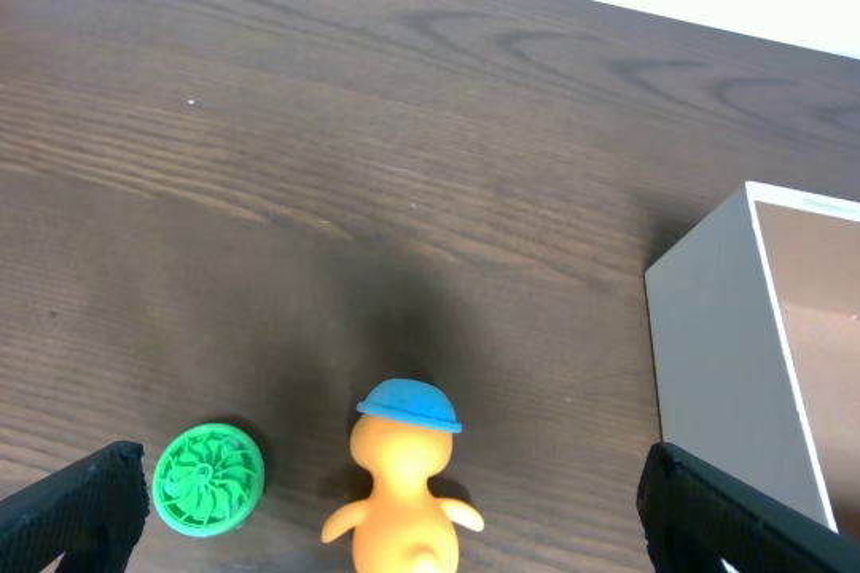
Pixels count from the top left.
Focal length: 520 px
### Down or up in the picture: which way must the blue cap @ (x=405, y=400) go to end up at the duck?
Down

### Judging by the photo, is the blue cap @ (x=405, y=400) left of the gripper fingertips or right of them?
Right

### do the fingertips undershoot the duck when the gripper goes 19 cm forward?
No

